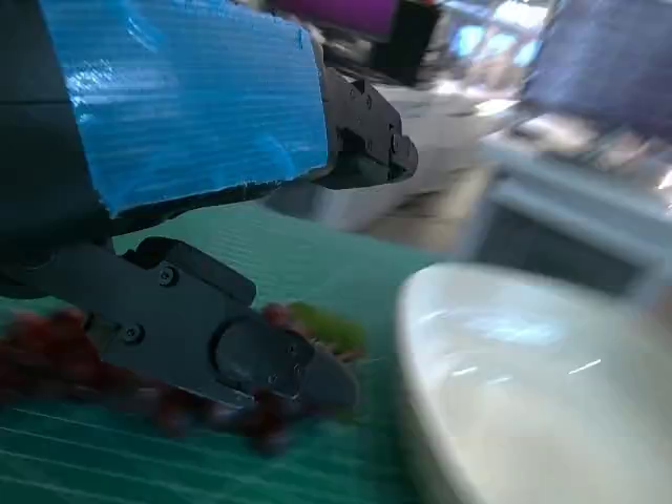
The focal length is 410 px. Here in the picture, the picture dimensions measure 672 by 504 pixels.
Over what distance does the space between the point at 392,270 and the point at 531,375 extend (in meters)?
0.15

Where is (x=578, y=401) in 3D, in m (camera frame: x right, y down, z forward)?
(0.170, 0.103, 0.285)

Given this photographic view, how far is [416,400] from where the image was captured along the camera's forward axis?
0.601ft

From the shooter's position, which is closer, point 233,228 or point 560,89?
point 233,228

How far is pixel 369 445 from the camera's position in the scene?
216mm

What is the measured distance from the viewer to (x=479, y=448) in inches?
9.06

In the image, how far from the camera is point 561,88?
1240 mm

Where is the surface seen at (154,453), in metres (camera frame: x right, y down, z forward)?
(-0.080, 0.089, 0.182)

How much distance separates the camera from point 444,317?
0.956ft

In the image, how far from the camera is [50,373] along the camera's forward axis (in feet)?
0.57

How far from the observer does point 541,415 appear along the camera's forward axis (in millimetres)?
267

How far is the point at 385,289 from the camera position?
36.6cm

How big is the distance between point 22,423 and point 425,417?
0.575ft

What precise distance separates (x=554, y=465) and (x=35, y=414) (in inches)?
10.61

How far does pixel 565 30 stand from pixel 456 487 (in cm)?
139.6

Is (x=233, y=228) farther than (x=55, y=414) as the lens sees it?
Yes

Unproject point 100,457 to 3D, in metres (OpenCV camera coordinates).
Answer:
(-0.100, 0.087, 0.174)

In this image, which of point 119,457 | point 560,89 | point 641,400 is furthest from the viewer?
point 560,89

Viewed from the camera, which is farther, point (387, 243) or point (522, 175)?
point (522, 175)

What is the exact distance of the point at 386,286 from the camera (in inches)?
14.64

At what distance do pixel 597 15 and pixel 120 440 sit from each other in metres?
1.47

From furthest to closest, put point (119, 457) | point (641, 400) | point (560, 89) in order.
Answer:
point (560, 89)
point (641, 400)
point (119, 457)
